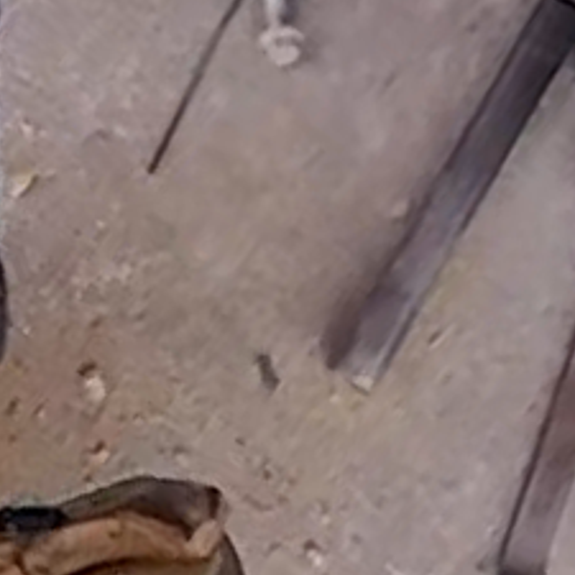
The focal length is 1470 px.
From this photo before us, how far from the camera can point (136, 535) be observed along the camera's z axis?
0.848ft

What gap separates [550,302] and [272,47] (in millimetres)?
153

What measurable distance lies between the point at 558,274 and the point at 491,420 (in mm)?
65

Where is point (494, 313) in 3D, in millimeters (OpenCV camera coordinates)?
(83, 10, 588)

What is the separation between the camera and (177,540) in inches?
10.08

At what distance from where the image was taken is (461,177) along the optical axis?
58.4 cm

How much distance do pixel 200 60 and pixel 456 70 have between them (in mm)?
106

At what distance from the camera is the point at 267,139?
605 mm

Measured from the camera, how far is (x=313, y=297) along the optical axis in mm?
591

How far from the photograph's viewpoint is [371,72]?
2.005 feet

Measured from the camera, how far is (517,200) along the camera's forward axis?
1.961ft

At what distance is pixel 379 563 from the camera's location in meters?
0.566

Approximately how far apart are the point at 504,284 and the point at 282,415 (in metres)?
0.104

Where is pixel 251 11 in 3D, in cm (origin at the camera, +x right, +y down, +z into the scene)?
(-1.5, -11.5, 61.7)

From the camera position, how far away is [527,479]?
571 mm

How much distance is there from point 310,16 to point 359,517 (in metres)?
0.207

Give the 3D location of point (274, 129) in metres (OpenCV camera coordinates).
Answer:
(-0.005, -0.065, 0.606)

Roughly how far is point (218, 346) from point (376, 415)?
6.9 centimetres
